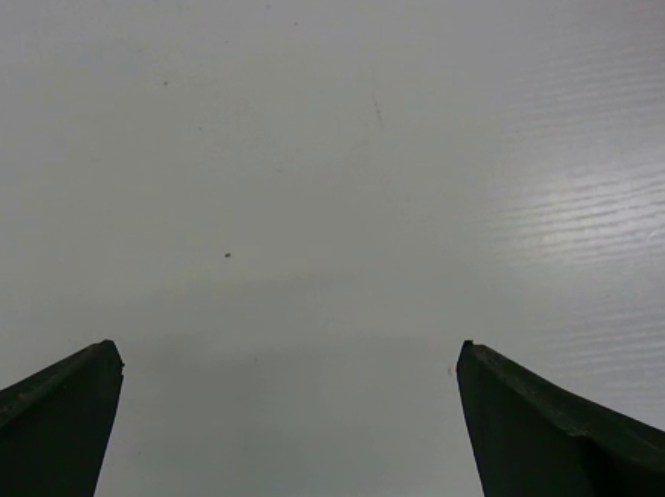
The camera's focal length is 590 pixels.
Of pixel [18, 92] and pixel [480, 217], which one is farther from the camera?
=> pixel [18, 92]
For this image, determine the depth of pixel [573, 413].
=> 9.4 cm
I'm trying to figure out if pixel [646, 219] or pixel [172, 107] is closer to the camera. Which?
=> pixel [646, 219]
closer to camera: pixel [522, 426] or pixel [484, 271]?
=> pixel [522, 426]
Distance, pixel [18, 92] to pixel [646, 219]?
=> 34.3 cm
